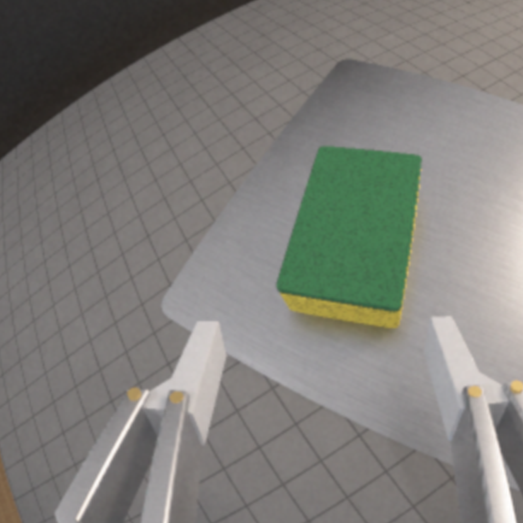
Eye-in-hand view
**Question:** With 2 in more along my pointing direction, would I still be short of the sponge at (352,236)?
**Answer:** Yes.

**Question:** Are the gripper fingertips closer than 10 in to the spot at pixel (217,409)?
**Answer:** Yes.

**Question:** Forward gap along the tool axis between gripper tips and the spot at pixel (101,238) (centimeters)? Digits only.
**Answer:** 16.6

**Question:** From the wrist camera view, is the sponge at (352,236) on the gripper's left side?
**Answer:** No.

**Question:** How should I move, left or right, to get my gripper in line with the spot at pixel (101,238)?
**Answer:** left

